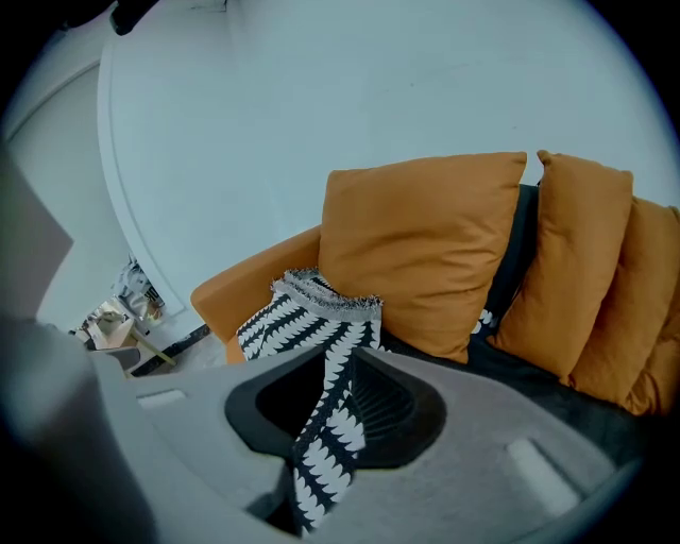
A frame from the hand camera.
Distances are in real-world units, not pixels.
dist pixel 329,223 to pixel 408,131? No need to be exact. 35 centimetres
Which is nearer to the camera, would you say: pixel 279,154 or pixel 228,275? Pixel 228,275
Find the depth of pixel 408,131. No need to be exact. 33 centimetres
What depth would a depth sensor at the camera report for pixel 401,164? No need to be exact. 29 centimetres
In the actual world, pixel 279,154 is how far from pixel 228,275? No need to be exact. 77 centimetres
Please determine how far apart pixel 193,221 and pixel 401,164 are. No need to be exact. 114 centimetres
I'm checking: pixel 320,262 further than 100 centimetres from the camera? Write 1 for yes and 0 for no. 0
